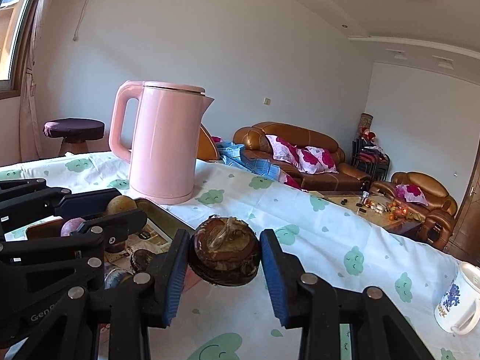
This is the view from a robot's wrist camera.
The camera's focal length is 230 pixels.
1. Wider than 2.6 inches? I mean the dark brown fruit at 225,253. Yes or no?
No.
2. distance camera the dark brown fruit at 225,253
4.1 inches.
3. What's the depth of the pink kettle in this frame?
16.0 inches.
